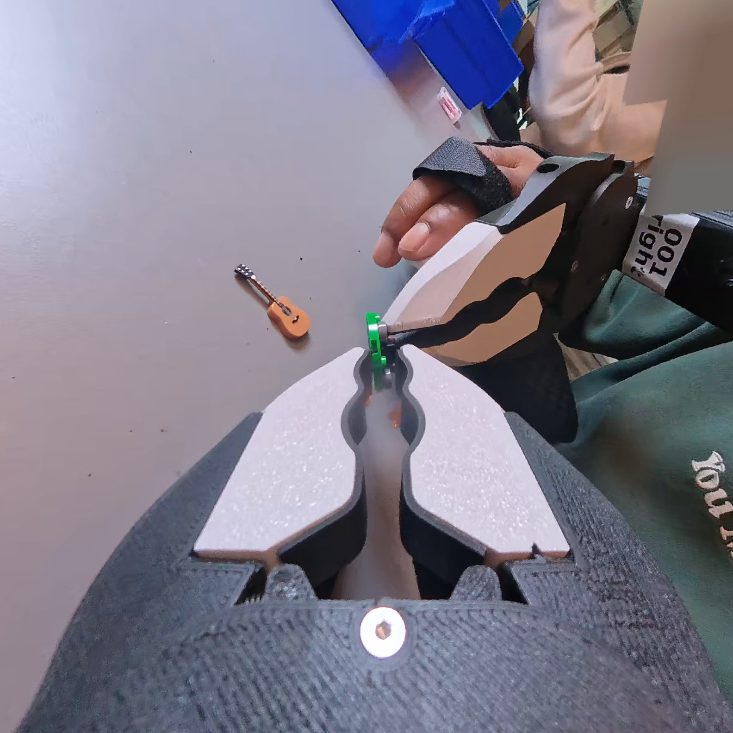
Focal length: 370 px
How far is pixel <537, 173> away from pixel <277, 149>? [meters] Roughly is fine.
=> 0.14 meters
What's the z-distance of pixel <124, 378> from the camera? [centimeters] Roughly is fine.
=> 12 centimeters
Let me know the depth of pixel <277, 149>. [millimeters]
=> 217 millimeters
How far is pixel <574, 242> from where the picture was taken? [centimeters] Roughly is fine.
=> 17 centimeters
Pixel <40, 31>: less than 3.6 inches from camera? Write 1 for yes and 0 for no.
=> 0
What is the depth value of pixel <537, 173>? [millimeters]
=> 149 millimeters
